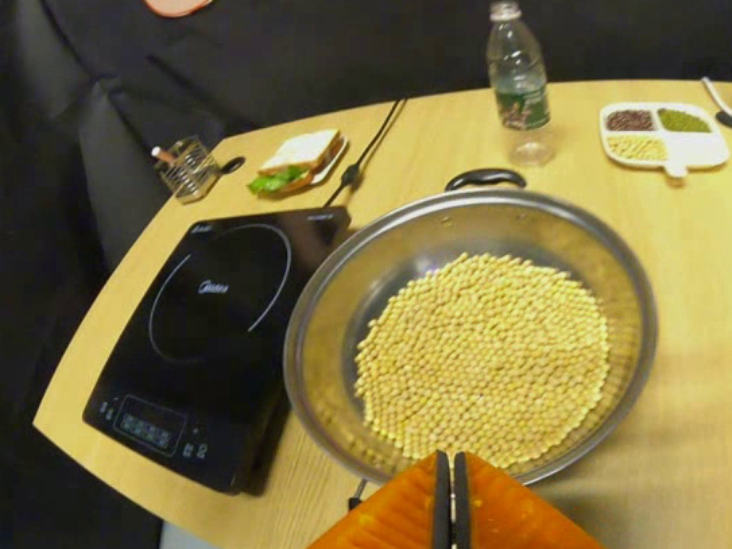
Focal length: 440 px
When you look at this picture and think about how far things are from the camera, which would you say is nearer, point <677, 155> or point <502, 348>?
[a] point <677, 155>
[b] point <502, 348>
b
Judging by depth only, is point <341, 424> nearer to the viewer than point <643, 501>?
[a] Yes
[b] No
b
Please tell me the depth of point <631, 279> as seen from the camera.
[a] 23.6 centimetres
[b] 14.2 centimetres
a
